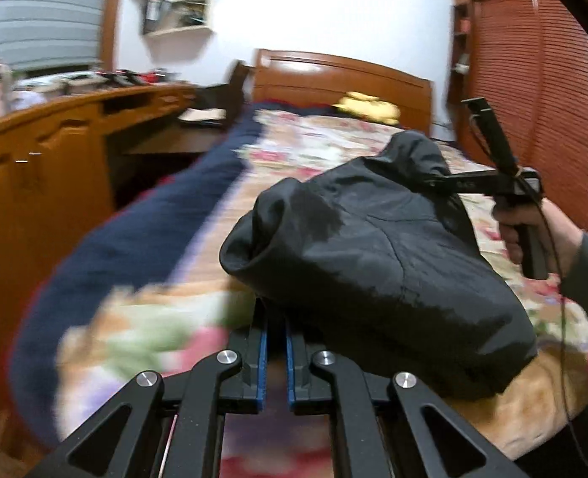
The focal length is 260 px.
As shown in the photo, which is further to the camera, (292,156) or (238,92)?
(238,92)

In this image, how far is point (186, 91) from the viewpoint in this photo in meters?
1.488

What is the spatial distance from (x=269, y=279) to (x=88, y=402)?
179 mm

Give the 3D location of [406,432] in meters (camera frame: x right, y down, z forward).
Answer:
(0.029, 0.048, 0.048)

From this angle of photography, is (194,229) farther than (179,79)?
No

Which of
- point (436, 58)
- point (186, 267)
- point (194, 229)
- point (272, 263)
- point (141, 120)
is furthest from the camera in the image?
point (436, 58)

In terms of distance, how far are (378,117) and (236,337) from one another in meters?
1.900

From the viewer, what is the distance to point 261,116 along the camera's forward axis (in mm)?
1426

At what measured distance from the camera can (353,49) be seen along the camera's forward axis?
5.299ft

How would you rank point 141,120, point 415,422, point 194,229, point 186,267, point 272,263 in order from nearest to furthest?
point 415,422
point 272,263
point 186,267
point 194,229
point 141,120

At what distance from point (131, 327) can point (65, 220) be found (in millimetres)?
727

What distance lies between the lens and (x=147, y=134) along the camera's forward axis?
1.180m

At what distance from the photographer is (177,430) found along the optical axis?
4.4 centimetres

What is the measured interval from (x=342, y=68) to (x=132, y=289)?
6.676 feet

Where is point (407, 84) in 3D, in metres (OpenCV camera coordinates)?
(0.928, -1.238, 1.703)

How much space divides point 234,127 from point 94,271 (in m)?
1.095

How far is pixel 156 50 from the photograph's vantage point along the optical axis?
4.900 ft

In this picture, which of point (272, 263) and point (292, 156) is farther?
point (292, 156)

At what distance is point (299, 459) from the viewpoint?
0.421ft

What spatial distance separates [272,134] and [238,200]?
727mm

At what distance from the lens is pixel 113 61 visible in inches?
40.91

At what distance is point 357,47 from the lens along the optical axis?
1604mm

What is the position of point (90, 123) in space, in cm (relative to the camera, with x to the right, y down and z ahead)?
(-68.6, -40.5, 63.0)
